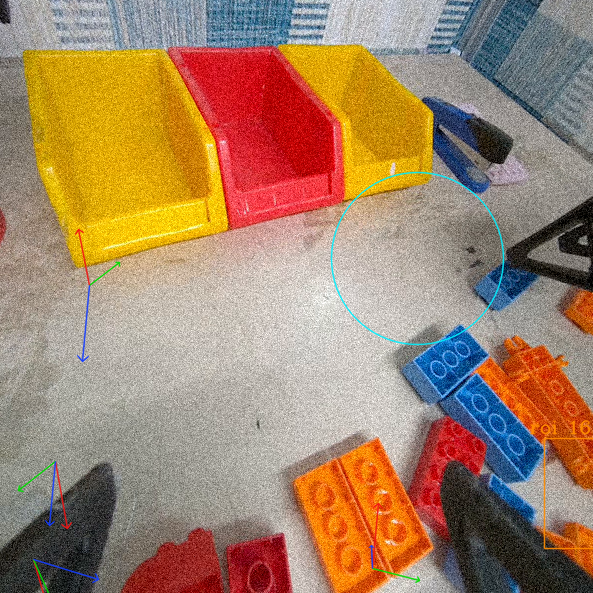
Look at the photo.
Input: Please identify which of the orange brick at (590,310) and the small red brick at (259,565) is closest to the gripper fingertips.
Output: The small red brick
